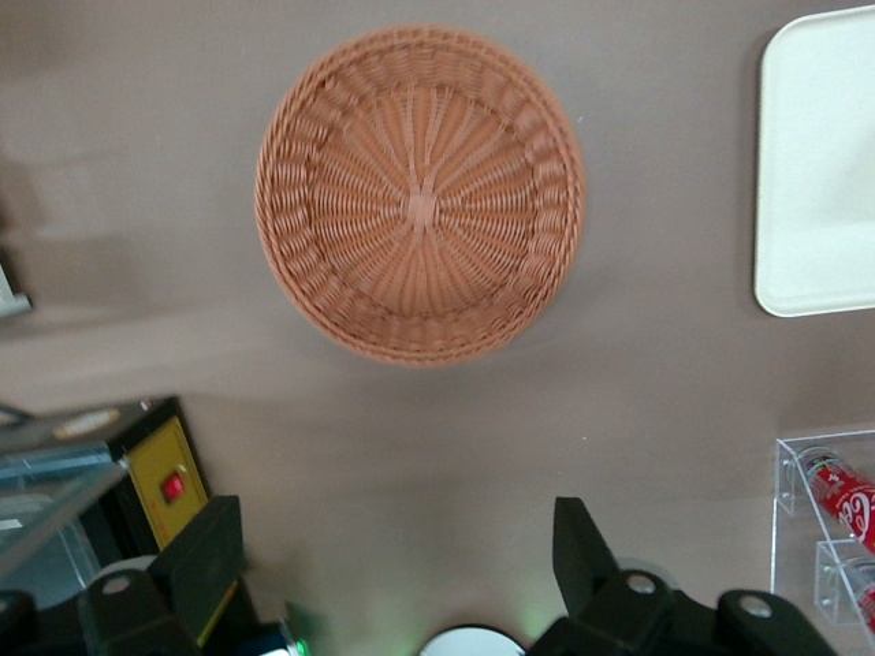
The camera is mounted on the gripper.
The separation between the fingertips and the basket near (420, 178) measures 39.3 centimeters.
